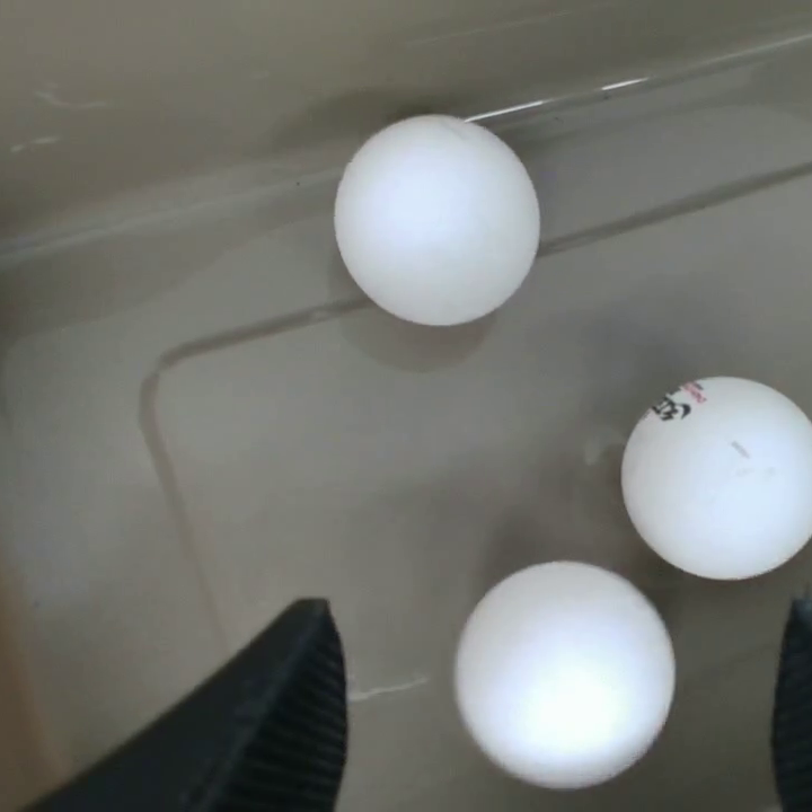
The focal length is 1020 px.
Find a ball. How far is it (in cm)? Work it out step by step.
Position in the image: (435, 206)
Opposite edges: (437, 115), (437, 325)
Span in pixels = 325 - 115 = 210 px
Real span ≈ 4.1 cm
Distance = focal length * real span / span in pixels = 1020 * 4.1 / 210 = 19.9 cm
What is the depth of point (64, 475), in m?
0.200
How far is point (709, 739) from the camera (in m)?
0.216
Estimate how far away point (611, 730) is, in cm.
17.5
